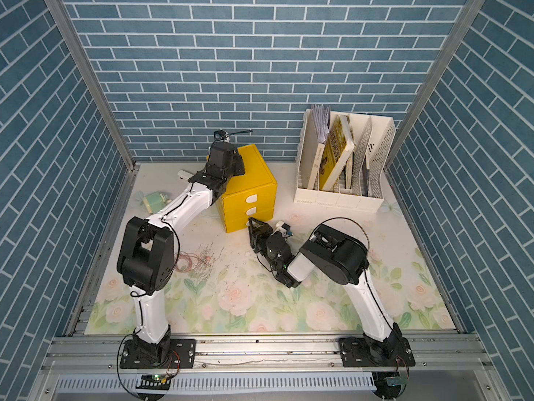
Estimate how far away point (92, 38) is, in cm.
85.7
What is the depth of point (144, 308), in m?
0.567
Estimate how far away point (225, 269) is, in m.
0.912
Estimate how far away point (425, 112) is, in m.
1.012
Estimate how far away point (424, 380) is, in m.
0.718
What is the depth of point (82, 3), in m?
0.779
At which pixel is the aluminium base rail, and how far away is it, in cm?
(72, 367), 73.4 cm
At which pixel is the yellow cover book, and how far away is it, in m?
(338, 145), 0.979 m
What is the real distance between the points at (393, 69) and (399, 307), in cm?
79.2
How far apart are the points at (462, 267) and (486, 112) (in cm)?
46.7
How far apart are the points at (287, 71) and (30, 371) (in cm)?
114.8
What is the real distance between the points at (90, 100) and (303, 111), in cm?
79.3
